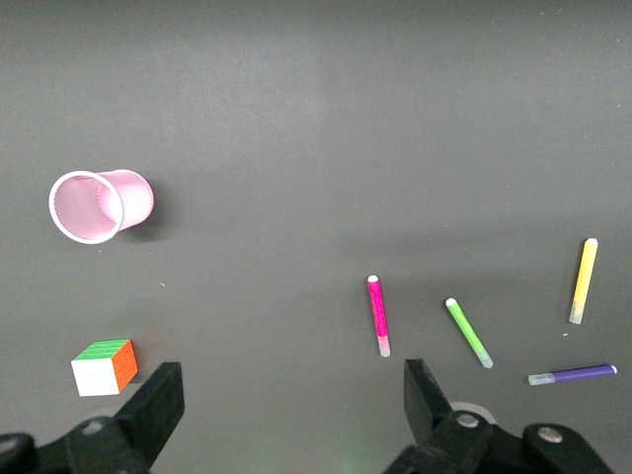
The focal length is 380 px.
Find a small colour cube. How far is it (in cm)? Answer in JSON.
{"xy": [105, 366], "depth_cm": 55.7}
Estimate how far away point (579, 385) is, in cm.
61.1
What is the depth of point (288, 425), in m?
0.64
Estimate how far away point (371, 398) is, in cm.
62.5
